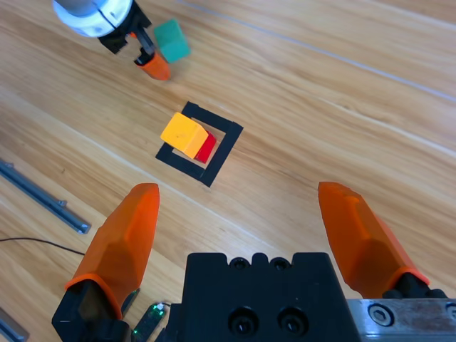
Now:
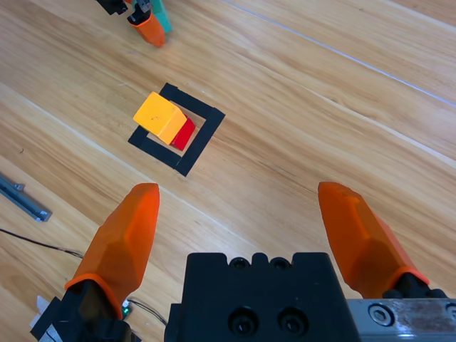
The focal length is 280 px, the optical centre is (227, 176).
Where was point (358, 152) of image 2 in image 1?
[373, 155]
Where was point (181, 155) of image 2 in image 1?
[204, 168]
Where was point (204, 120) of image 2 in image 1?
[224, 133]
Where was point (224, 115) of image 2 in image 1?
[242, 127]
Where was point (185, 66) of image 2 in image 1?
[204, 85]
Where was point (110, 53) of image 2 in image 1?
[135, 77]
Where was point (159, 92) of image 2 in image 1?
[181, 111]
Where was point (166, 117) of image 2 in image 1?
[189, 134]
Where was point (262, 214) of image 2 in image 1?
[283, 219]
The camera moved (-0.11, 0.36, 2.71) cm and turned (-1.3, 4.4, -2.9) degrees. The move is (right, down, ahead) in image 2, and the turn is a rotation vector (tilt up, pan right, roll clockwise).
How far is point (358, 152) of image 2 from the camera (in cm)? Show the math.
Match in image 1: (373, 155)
Lens distortion: small
Corrected for the turn = (373, 155) rotated by (1.3, -4.4, 2.9) degrees = (348, 156)
Disparity in x = 348 - 358 = -10 px
Pixels from centre = 348 - 227 = 121 px
Depth = (focal length * move right - pixels from centre * move ahead) / disparity = (280 * (-0.11) - 121 * 2.71) / (-10) = (-30.8 - 327.91) / (-10) = -358.71 / (-10) = 35.9 cm
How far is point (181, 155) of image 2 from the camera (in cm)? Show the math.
Match in image 1: (204, 168)
Lens distortion: small
Corrected for the turn = (204, 168) rotated by (1.3, -4.4, 2.9) degrees = (183, 160)
Disparity in y = 160 - 155 = 5 px, too small to triangulate
Depth: about 38.4 cm
